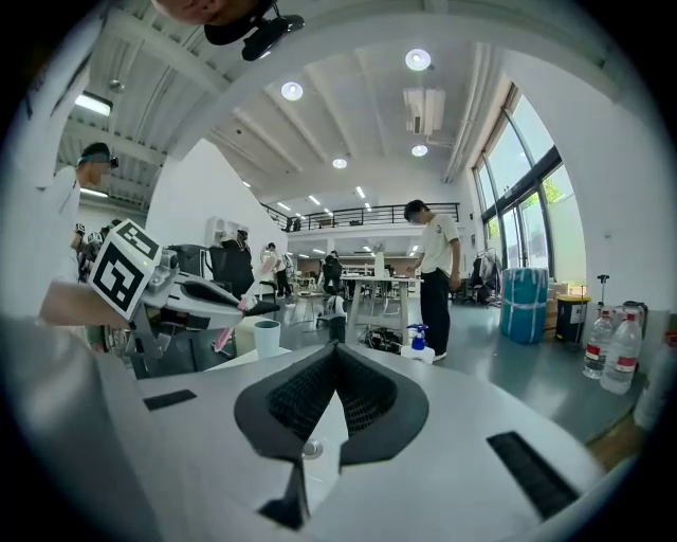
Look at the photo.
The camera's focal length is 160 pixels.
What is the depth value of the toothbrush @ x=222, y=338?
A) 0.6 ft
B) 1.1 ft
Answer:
A
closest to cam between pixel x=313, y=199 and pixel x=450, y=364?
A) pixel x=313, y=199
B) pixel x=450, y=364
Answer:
B
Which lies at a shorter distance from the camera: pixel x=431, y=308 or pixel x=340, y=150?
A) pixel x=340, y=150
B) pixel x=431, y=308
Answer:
B
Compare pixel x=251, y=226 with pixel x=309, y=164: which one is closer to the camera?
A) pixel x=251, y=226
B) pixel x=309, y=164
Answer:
A
